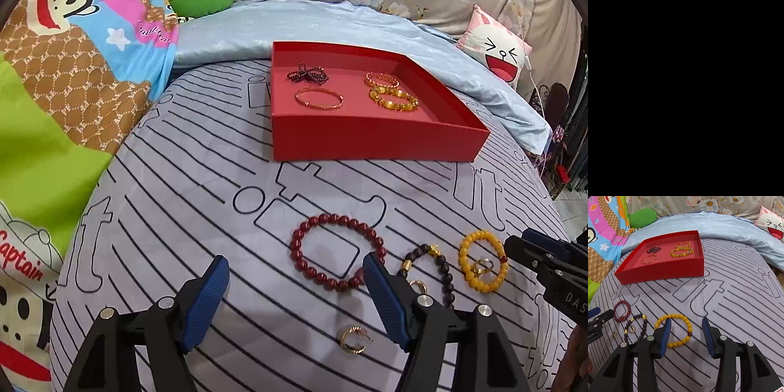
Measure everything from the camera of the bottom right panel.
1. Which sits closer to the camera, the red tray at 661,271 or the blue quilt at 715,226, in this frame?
It's the red tray.
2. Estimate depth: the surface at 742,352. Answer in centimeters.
The depth is 5.9 cm.
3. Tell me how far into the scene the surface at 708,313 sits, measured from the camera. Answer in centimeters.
15.5 cm from the camera.
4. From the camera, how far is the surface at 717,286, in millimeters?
Estimated at 188 mm.
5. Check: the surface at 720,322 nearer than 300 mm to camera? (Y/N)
Y.
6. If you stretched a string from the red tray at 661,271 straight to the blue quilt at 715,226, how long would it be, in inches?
I'd say 17.7 in.
